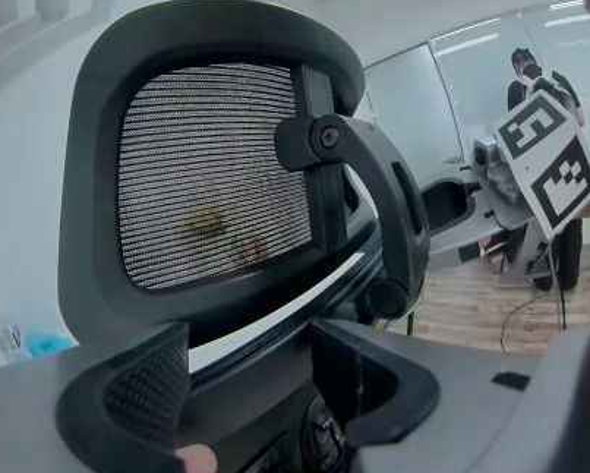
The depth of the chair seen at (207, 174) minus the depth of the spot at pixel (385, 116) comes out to -2.10 m.
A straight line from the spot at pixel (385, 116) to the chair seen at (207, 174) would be 2.68 m long.
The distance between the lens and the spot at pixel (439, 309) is 1.59 m.
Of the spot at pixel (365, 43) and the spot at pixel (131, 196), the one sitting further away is the spot at pixel (365, 43).
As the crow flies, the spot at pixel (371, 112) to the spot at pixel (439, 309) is 2.04 m.
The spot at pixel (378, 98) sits 2.18 m from the camera.
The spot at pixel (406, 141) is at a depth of 2.23 m.
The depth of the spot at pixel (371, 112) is 2.26 m.
